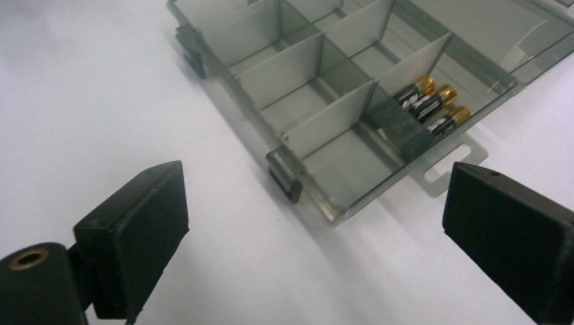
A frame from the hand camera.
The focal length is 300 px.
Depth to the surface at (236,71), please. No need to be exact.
about 22cm
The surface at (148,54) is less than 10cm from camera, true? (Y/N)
N
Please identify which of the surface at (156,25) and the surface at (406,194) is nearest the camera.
the surface at (406,194)
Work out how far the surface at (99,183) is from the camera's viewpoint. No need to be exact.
about 19cm
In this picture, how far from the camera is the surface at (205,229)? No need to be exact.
about 18cm
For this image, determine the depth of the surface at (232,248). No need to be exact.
about 17cm
